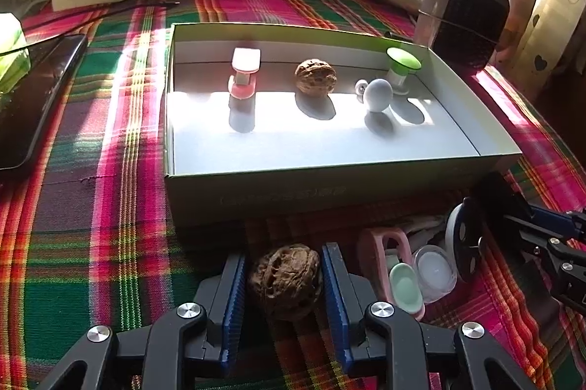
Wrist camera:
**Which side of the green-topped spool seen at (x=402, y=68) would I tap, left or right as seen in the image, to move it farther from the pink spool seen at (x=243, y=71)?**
left

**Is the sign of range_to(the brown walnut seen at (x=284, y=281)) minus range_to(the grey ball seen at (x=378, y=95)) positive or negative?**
negative

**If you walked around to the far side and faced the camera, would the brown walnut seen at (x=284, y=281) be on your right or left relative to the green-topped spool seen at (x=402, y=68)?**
right

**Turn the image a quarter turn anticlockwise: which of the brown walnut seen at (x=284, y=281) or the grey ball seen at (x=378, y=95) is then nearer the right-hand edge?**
the brown walnut

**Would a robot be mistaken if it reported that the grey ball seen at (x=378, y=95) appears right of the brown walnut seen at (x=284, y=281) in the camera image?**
no

